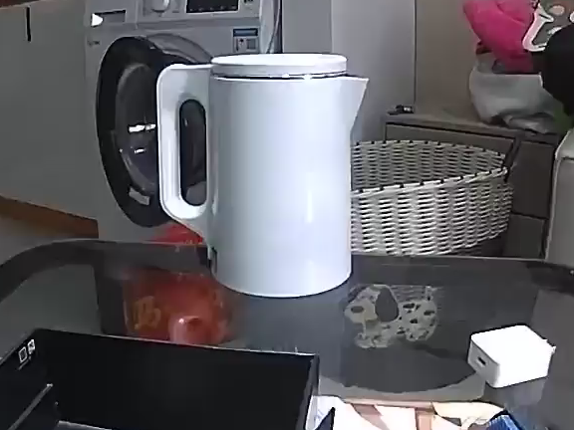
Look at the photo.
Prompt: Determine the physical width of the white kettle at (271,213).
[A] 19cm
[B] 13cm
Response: [A] 19cm

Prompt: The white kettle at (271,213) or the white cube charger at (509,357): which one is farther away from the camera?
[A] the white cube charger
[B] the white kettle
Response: [B] the white kettle

